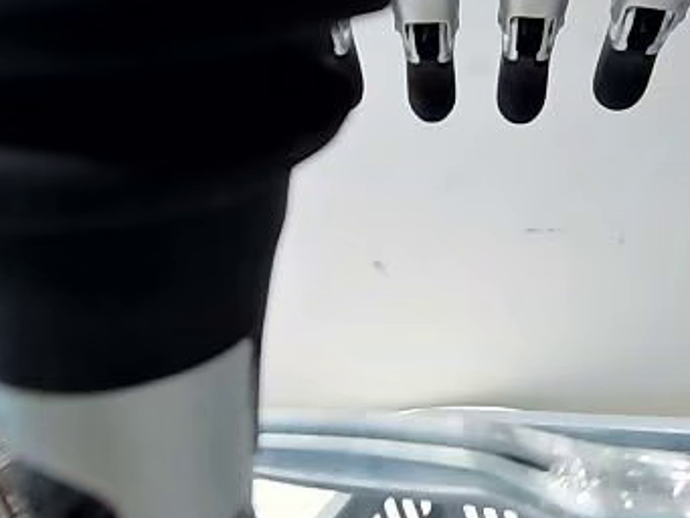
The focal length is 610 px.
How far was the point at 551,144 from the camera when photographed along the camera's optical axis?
564 mm

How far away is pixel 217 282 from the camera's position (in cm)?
7.1

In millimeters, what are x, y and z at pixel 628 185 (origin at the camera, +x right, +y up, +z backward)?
(272, 71, -558)

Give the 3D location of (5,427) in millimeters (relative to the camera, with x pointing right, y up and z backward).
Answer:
(-41, -20, -82)

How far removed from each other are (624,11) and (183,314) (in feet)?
0.386

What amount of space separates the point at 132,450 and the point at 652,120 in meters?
0.558

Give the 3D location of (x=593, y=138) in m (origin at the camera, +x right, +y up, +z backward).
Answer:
(0.235, 0.113, -0.547)

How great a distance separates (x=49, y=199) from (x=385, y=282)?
64.3cm

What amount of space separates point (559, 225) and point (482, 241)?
0.268 ft

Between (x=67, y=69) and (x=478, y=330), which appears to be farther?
(x=478, y=330)

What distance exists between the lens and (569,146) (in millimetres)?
558

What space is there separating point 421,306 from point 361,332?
0.088 meters

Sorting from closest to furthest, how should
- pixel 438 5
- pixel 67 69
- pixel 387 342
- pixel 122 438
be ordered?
pixel 67 69 → pixel 122 438 → pixel 438 5 → pixel 387 342

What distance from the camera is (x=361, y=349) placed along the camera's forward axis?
748mm

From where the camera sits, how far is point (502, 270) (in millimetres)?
639

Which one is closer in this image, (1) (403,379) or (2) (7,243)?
(2) (7,243)

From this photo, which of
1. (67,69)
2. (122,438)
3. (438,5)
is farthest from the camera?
(438,5)

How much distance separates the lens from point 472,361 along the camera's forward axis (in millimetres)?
704

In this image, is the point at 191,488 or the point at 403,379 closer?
the point at 191,488

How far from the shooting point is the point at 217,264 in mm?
70

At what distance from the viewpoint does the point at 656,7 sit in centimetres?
12.3

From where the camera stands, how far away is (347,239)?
27.10 inches
